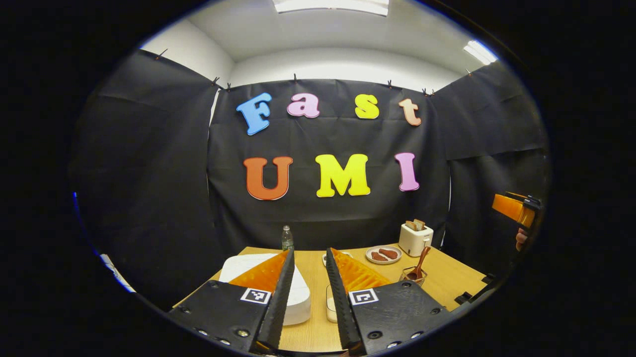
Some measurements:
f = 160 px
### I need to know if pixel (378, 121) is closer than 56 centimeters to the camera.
no

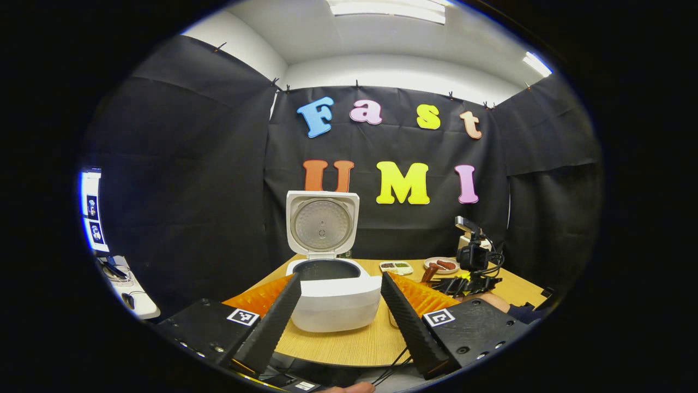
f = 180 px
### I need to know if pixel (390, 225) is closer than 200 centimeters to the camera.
yes

